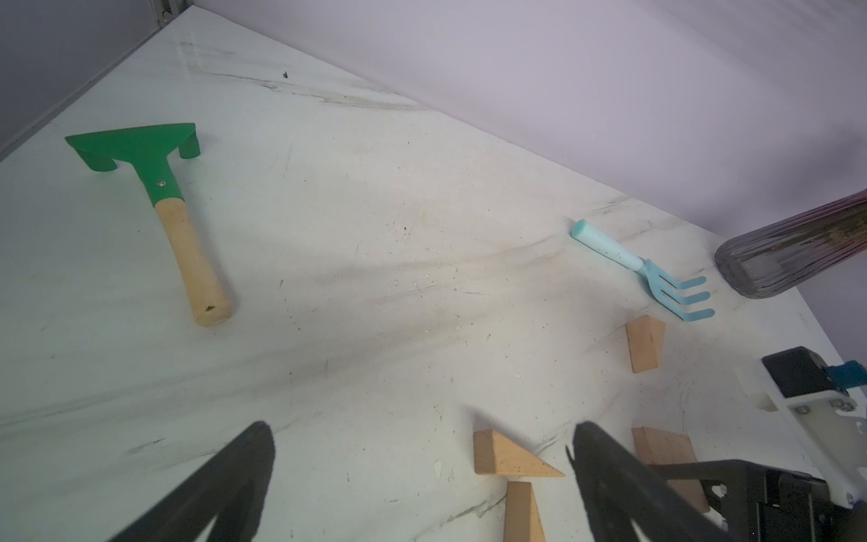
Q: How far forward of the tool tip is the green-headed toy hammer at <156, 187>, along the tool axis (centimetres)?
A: Counting only the direction the gripper points, the green-headed toy hammer at <156, 187> is ahead of the jaw tips by 15.2 cm.
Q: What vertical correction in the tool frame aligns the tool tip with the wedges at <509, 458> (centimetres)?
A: For the arm to point straight at the wedges at <509, 458>, its up/down shift in the gripper's frame is 12.2 cm down.
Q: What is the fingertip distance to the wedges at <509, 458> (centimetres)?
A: Distance from the claw tips to the wedges at <509, 458> is estimated at 15.4 cm.
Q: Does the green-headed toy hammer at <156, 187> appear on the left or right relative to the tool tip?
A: With the gripper as reference, the green-headed toy hammer at <156, 187> sits to the left.
